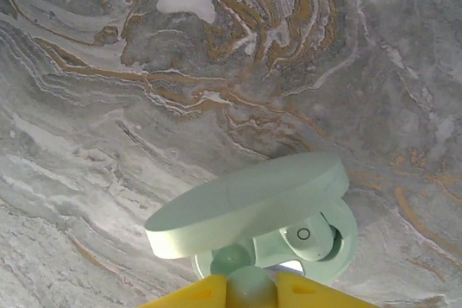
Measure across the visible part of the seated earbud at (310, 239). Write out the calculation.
Real span ≈ 1.7 cm
Endpoints: (291, 248), (334, 230)
Span in the image = √((334 - 291)² + (248 - 230)²) = 47 px
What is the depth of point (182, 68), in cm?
12.5
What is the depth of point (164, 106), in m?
0.13
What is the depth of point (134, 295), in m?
0.15
